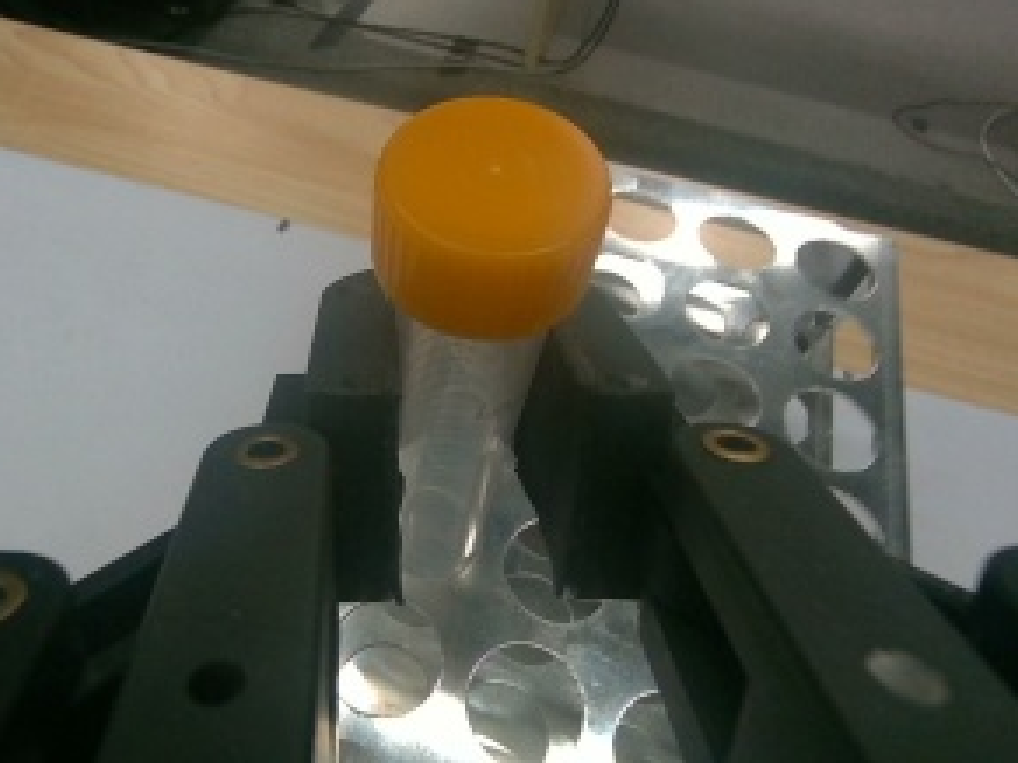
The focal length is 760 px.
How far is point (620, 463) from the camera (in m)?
0.076
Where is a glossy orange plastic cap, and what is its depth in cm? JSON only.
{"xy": [491, 176], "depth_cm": 6.2}
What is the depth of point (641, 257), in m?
0.178
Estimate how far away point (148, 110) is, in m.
0.346
